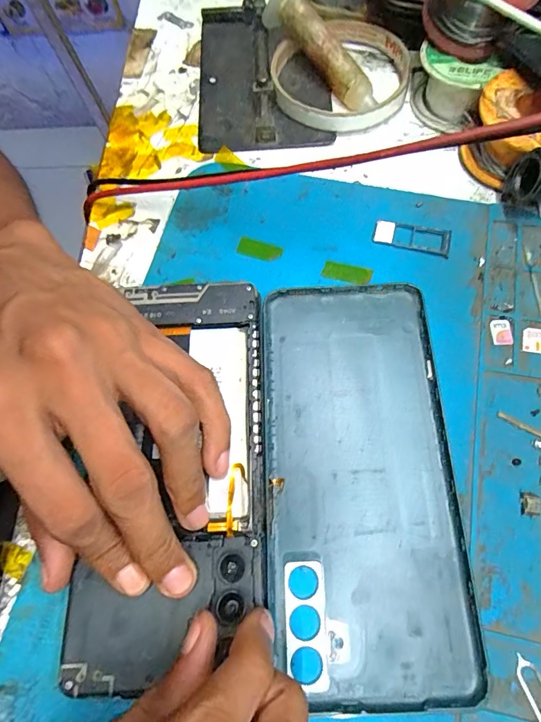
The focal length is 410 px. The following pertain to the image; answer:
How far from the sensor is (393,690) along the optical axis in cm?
14.5

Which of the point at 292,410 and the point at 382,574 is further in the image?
the point at 292,410

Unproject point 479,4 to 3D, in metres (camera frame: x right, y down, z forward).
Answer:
(0.099, -0.170, 0.186)

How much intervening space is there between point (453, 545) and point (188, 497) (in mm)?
103

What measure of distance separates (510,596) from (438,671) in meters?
0.04

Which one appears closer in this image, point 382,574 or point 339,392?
point 382,574

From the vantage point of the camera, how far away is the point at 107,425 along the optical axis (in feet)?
0.43

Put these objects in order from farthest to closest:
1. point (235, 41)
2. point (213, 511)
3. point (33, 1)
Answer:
1. point (33, 1)
2. point (235, 41)
3. point (213, 511)

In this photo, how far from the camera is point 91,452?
0.13m

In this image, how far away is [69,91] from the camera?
4.766ft

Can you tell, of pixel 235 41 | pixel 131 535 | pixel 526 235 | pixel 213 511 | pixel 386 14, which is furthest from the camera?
pixel 235 41

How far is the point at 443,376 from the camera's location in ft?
0.58

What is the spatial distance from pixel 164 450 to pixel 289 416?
61mm

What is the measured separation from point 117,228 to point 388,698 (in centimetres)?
23.9

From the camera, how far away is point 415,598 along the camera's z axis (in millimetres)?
153

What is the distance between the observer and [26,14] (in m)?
1.26

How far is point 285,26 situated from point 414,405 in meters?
0.24

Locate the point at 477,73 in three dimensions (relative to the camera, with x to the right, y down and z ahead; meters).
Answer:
(0.109, -0.151, 0.206)

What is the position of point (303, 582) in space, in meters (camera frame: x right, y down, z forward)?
(0.013, 0.084, 0.159)

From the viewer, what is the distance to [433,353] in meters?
0.18

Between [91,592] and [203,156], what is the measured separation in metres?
0.22

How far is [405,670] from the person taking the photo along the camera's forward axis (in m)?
0.15

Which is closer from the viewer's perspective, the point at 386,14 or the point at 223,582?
the point at 223,582
